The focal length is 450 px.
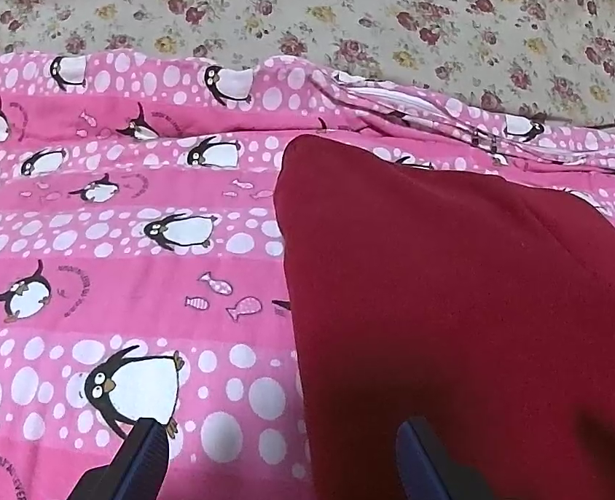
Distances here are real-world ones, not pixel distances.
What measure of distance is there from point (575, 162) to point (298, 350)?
439 mm

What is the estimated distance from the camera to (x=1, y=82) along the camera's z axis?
0.423 m

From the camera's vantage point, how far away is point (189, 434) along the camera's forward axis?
18.4 centimetres

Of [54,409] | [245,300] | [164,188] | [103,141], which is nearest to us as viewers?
[54,409]

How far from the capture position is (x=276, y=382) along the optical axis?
0.209 m

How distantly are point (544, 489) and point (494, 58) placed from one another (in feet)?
1.541

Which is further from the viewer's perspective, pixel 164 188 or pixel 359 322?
pixel 164 188

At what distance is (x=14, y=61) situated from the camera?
0.423 meters

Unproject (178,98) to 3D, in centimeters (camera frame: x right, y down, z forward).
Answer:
(-13.0, -15.9, 43.2)

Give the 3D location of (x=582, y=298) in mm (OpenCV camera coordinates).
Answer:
(130, 19, 182)

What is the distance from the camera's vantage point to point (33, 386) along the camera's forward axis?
0.633 ft

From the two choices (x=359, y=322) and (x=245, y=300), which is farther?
(x=245, y=300)

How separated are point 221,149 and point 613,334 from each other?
372mm

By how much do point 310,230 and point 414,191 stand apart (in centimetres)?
6.8

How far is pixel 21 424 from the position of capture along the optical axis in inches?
6.92

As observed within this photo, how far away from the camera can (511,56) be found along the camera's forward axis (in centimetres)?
45.6

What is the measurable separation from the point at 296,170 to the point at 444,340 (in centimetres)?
13.9

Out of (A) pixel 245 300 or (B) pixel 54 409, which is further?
(A) pixel 245 300

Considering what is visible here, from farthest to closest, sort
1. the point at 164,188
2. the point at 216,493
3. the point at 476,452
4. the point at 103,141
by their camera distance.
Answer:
the point at 103,141 → the point at 164,188 → the point at 216,493 → the point at 476,452

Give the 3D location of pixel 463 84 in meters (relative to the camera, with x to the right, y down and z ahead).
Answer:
(0.170, -0.185, 0.449)

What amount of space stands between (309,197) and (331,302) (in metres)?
0.076

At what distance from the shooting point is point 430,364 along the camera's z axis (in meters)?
0.160

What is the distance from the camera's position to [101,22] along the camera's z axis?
0.452 m
